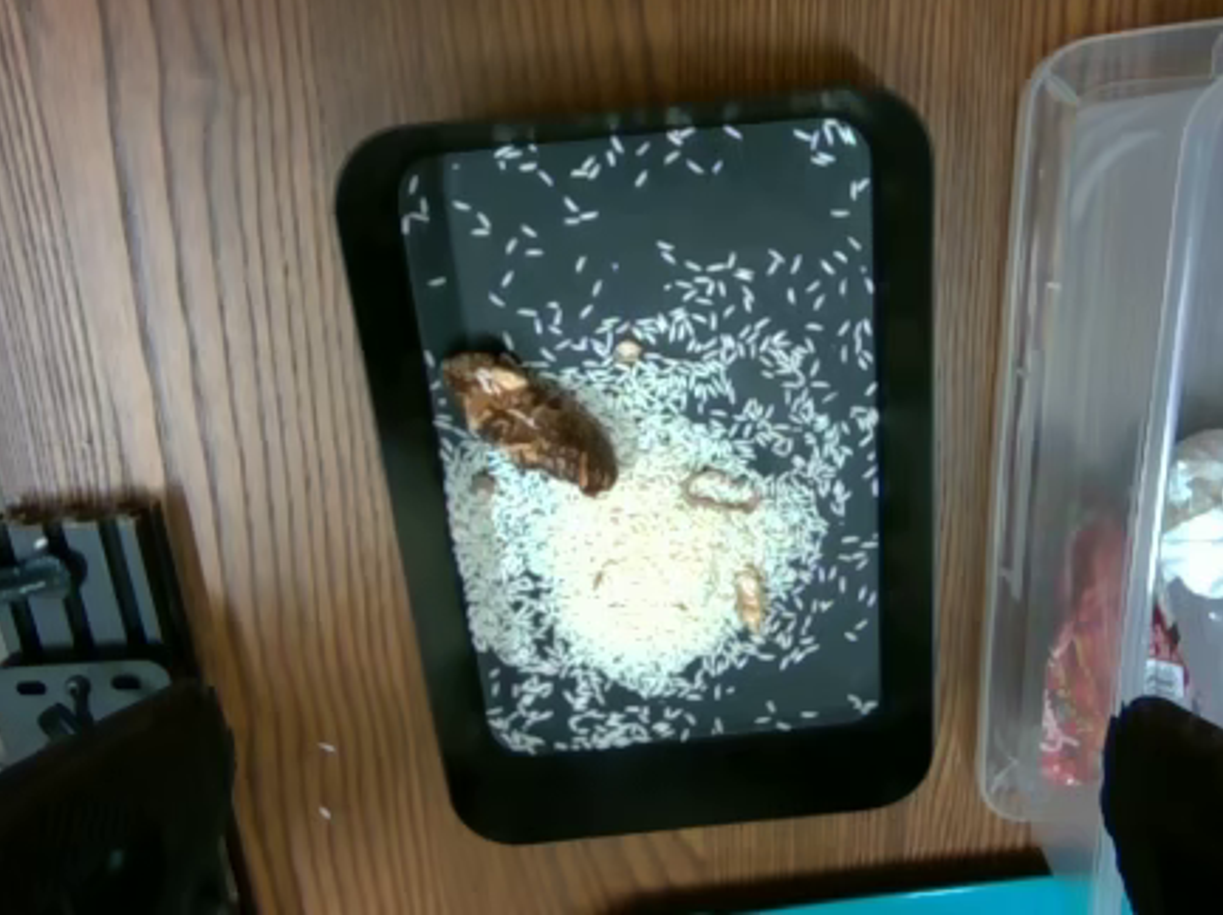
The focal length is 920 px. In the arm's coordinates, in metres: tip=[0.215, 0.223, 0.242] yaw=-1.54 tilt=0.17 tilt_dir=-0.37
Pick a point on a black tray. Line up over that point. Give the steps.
Black tray: pixel (828, 763)
Where the gripper would land: (627, 300)
Offset right in the image ≈ 0.085 m
Offset up in the image ≈ -0.201 m
Image right, in the arm's axes = (cos(yaw), sin(yaw)) = (cos(-1.54), sin(-1.54)) = (0.031, -1.000)
Image up, in the arm's axes = (-sin(yaw), cos(yaw)) = (1.000, 0.031)
Move = offset right * image right + offset up * image up = 0.085 * (0.031, -1.000) + (-0.201) * (1.000, 0.031) = (-0.198, -0.091) m
New position = tip + move = (0.215, 0.223) + (-0.198, -0.091) = (0.017, 0.132) m
Length of the move = sqrt((-0.198)^2 + (-0.091)^2) = 0.218 m
Already lined up (within 0.02 m)? 0.218 >= 0.02, so no
